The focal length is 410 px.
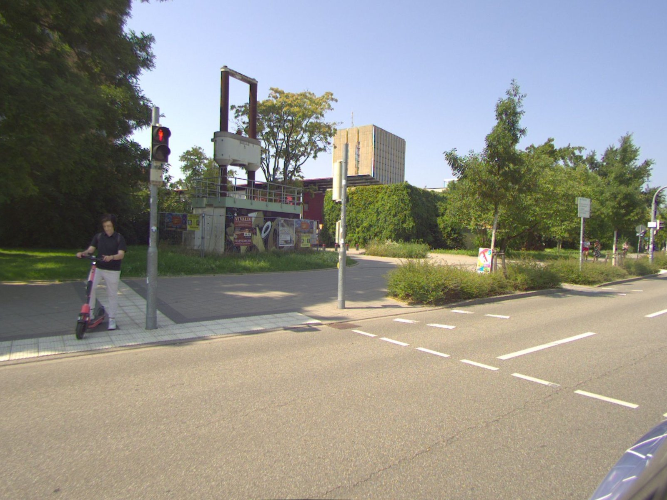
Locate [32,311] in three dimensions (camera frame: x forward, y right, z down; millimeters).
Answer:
(7216, -5483, 1071)

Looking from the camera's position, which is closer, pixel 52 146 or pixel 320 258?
pixel 52 146

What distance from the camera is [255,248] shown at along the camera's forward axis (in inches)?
699

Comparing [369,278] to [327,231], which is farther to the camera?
[327,231]

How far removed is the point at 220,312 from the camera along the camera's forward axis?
792cm

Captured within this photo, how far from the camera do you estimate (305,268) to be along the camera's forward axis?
1583cm

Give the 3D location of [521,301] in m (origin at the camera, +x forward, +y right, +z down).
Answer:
(11.12, 4.88, 1.29)

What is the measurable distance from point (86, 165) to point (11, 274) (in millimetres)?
4646

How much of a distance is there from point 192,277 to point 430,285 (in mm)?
6809

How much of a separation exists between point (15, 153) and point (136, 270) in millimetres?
4366

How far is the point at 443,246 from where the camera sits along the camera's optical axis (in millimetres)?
40945

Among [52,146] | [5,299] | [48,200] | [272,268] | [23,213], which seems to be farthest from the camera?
[48,200]

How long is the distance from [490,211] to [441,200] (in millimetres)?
11747

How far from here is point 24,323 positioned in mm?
6456

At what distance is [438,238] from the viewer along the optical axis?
4196 centimetres

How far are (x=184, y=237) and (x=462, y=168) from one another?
12.1 metres

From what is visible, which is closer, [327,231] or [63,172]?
[63,172]

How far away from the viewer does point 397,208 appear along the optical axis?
1450 inches

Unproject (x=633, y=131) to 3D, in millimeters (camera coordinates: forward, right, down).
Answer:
(20735, 14319, -5482)

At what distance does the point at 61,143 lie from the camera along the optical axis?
11.3m

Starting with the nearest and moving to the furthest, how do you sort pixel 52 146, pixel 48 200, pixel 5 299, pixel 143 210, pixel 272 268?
pixel 5 299 < pixel 52 146 < pixel 272 268 < pixel 48 200 < pixel 143 210

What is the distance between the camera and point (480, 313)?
9.07 m

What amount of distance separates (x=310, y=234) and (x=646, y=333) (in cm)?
1467
